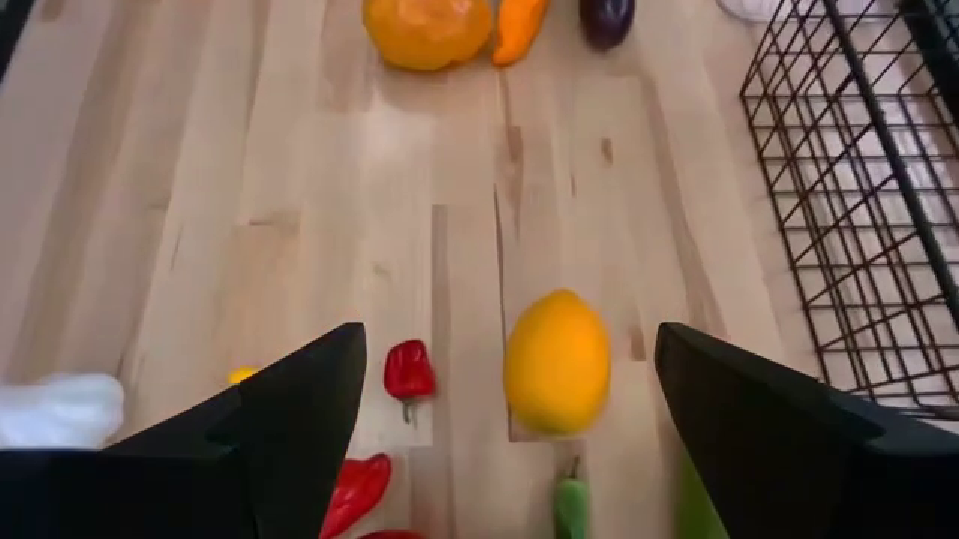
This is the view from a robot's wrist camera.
- claw alignment to the yellow fruit at x=558, y=364: Right by 3.0 cm and down by 7.5 cm.
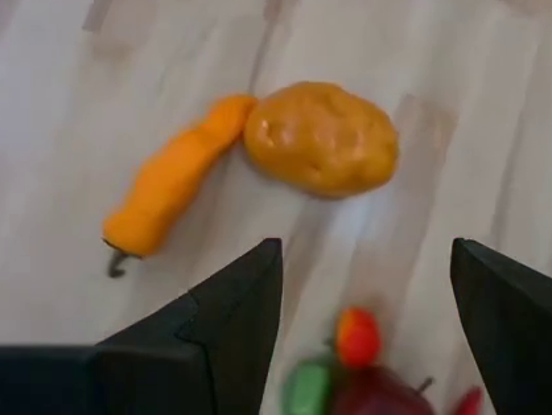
- claw alignment to the green stalk at x=308, y=389: Left by 2.3 cm and down by 14.7 cm.
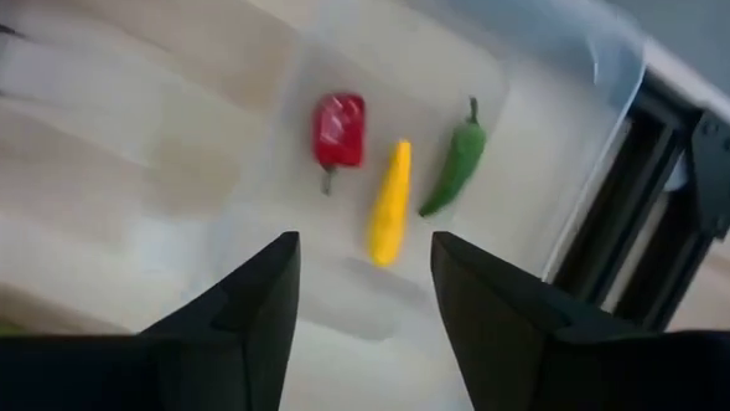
- claw alignment to the red pepper at x=340, y=130: Left by 0.9 cm and up by 1.3 cm.
